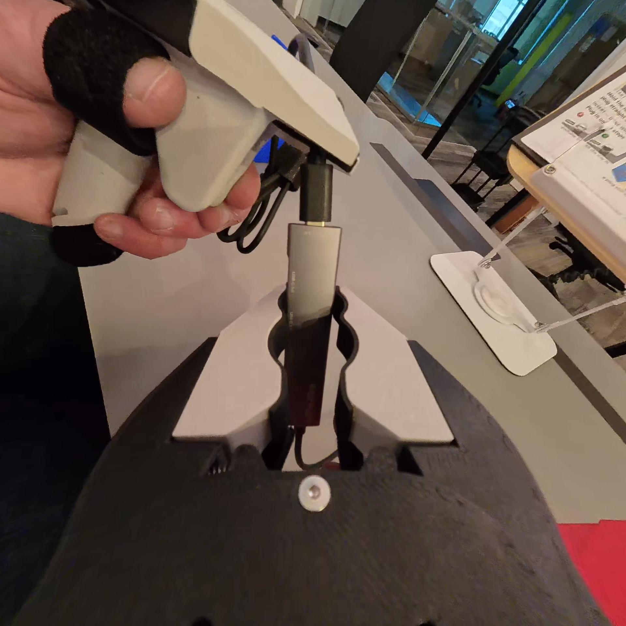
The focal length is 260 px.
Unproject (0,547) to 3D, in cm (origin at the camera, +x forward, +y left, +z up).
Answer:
(16.9, 20.1, -15.1)

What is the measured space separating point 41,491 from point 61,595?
0.770 feet

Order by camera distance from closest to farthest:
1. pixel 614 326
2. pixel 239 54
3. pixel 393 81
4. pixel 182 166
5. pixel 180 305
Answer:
pixel 239 54 < pixel 182 166 < pixel 180 305 < pixel 614 326 < pixel 393 81

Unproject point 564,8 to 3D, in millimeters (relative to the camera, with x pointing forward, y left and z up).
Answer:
(3642, -3489, 4216)

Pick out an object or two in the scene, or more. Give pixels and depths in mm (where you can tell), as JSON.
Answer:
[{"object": "black usb-c cable plug", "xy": [315, 193]}, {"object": "grey table", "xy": [389, 237], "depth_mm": 444}]

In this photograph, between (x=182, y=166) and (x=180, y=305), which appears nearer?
(x=182, y=166)

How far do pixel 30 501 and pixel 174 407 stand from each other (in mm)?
228

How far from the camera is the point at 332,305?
0.386 ft

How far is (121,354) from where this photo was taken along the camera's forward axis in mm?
209

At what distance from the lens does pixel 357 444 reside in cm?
7.4

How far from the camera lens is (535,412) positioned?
348mm

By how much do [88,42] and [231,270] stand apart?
22.4 cm

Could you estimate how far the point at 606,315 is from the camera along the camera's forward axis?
237.9cm

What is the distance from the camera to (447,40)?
3.855 meters

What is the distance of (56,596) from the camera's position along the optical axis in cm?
4.1

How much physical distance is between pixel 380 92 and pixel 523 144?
422.7cm

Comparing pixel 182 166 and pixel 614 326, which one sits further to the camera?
pixel 614 326

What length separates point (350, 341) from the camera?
10.0 cm
